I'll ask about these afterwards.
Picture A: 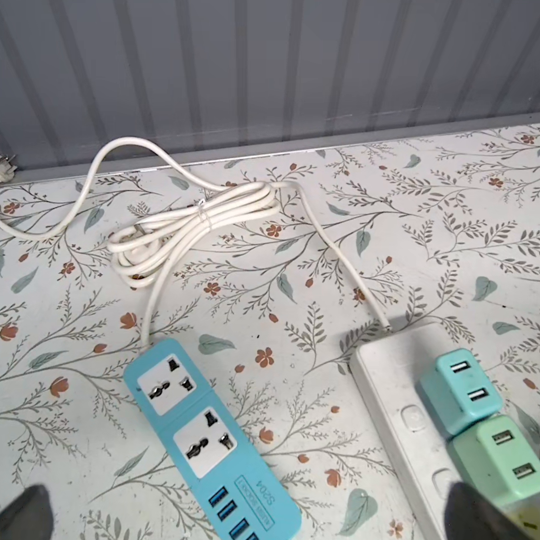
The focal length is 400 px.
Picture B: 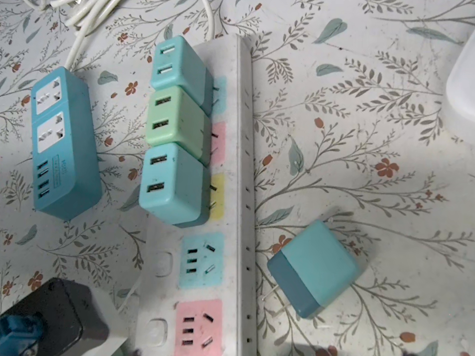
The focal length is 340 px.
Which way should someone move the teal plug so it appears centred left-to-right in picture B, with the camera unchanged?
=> left
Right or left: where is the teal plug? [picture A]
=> right
